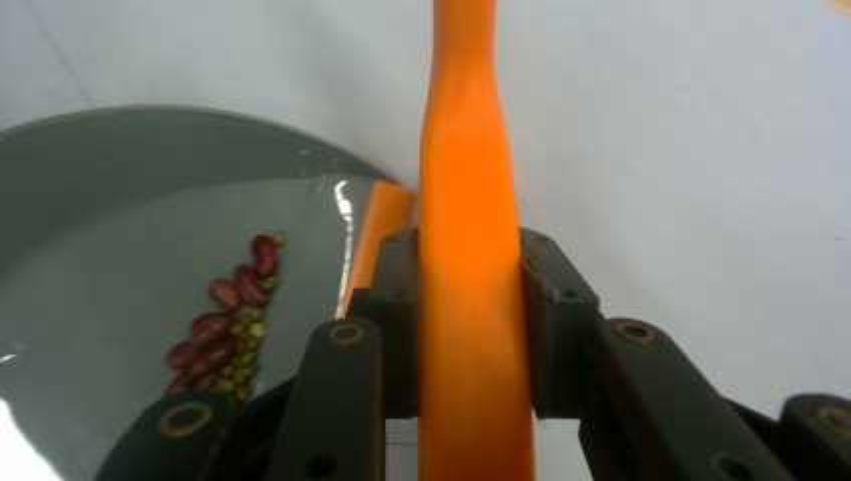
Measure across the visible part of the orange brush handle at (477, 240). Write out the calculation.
Real size: about 2.1 cm
Opposite edges: (420, 240), (518, 240)
Size in pixels = 518 - 420 = 98 px
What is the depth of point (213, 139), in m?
0.15
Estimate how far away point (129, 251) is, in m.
0.16
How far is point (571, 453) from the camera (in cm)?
14.2
